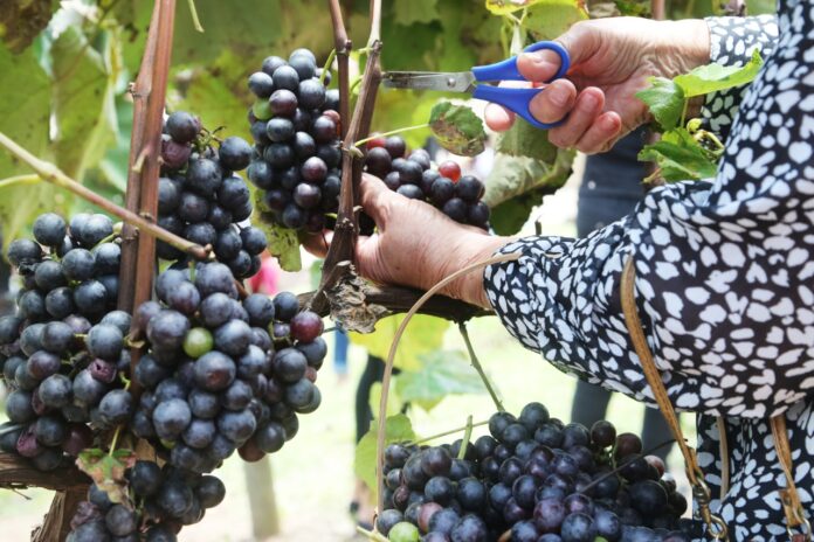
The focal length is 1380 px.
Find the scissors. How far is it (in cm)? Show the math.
Pixel: (485, 76)
Endpoints: (383, 81), (558, 78)
Size in pixels = sqrt((558 - 383)^2 + (81 - 78)^2) = 175 px
Physical size: about 12.2 cm
Distance from the camera = focal length * physical size / size in pixels = 1380 * 12.2 / 175 = 96.2 cm
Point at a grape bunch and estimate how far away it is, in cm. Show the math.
Pixel: (223, 368)
Endpoints: (207, 471), (228, 268)
Size in pixels = sqrt((228 - 207)^2 + (471 - 268)^2) = 204 px
Physical size: about 10.7 cm
Distance from the camera = focal length * physical size / size in pixels = 1380 * 10.7 / 204 = 72.4 cm
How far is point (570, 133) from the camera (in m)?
1.01
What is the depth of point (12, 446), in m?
0.76
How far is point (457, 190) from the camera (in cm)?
98.1
